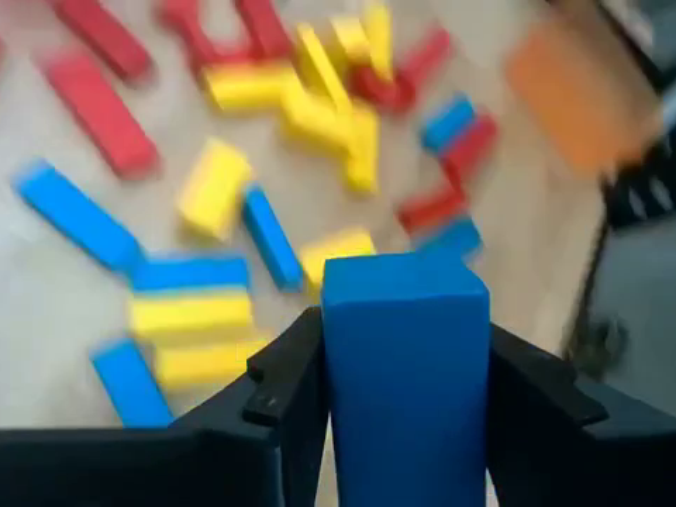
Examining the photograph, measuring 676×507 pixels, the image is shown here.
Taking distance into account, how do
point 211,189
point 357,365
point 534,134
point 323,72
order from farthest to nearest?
point 534,134 → point 323,72 → point 211,189 → point 357,365

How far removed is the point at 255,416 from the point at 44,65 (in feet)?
1.14

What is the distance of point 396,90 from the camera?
0.43 metres

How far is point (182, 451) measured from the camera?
3.5 centimetres

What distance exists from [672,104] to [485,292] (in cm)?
68.8

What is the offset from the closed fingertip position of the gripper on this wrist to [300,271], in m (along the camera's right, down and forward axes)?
(-0.040, -0.007, 0.224)

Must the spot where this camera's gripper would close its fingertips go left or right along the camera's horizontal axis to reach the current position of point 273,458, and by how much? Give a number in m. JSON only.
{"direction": "left", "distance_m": 0.022}

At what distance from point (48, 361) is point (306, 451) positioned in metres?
0.26

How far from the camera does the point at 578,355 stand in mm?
440

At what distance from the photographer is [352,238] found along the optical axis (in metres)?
0.35

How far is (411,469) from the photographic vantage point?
0.09 m

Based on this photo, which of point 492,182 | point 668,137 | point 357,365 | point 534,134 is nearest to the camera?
point 357,365

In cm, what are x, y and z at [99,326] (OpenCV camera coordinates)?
(-15.0, 4.6, 29.0)

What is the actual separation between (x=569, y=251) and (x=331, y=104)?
31.9cm

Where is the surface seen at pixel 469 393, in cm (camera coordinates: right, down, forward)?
(2.4, 2.5, 8.2)

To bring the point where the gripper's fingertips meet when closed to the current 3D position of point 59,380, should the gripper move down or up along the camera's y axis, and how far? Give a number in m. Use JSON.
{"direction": "down", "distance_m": 0.056}

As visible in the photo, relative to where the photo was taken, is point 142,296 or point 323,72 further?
point 323,72

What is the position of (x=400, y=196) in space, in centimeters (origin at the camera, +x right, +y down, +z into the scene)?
(5.8, -5.2, 41.9)

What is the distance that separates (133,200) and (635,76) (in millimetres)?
602

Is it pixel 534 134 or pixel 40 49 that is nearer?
pixel 40 49

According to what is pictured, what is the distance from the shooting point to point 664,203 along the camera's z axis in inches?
28.84

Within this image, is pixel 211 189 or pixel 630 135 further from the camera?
pixel 630 135

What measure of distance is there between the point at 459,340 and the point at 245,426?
0.04m

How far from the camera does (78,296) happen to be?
0.950 feet

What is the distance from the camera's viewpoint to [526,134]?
51.9 centimetres

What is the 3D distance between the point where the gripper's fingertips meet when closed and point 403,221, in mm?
308

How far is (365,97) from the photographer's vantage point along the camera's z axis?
420mm
